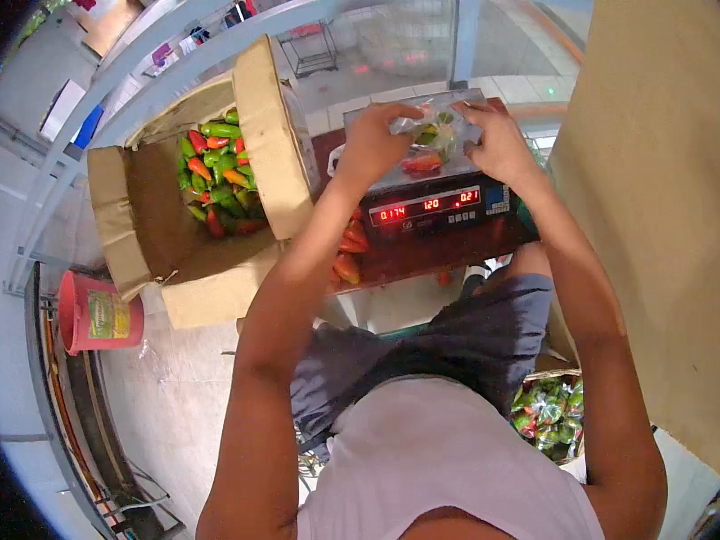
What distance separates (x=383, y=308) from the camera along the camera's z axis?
1.03 m

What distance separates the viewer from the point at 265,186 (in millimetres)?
362

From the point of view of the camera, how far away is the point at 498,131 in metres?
0.28

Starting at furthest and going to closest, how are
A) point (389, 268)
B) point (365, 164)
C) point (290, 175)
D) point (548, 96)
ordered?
1. point (548, 96)
2. point (389, 268)
3. point (290, 175)
4. point (365, 164)

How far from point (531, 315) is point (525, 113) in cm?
105.9

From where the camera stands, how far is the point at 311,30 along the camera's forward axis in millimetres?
2593

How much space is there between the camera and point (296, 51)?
2.88 meters

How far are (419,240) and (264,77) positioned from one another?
44.9 centimetres

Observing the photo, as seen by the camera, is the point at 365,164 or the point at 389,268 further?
the point at 389,268

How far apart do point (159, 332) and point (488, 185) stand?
5.757 ft

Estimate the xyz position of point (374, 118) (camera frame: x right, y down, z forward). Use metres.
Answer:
(0.015, -0.174, 0.286)

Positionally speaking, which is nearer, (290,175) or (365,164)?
(365,164)

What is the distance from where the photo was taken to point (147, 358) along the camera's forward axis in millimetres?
1325

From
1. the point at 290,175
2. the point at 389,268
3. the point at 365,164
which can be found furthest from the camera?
the point at 389,268

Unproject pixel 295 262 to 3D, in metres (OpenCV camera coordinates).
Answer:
(-0.066, -0.008, 0.282)

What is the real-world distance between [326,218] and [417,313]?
76.6 centimetres

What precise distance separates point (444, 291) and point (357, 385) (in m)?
0.59

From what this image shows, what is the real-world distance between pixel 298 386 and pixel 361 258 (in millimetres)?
314

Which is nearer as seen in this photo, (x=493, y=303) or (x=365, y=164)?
(x=365, y=164)

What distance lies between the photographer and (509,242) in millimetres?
599

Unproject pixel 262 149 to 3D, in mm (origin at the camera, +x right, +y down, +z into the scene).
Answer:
(-136, -162, 335)

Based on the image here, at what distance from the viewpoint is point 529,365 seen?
43.2cm

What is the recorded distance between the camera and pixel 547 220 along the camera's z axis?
264 millimetres
